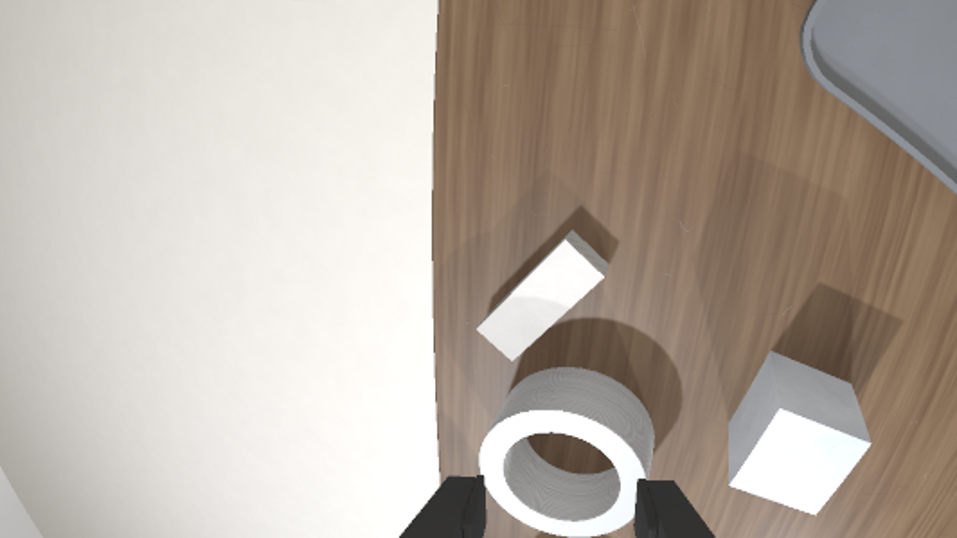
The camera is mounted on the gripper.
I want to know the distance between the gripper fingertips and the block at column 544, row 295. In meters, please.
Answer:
0.205m
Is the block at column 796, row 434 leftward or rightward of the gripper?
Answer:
right
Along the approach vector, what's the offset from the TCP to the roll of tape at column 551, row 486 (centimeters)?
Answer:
24.0cm
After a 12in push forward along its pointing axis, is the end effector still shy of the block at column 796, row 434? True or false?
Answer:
false
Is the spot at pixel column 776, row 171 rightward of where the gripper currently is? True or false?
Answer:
true
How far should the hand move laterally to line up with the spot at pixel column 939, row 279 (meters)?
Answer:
0.218m to the right
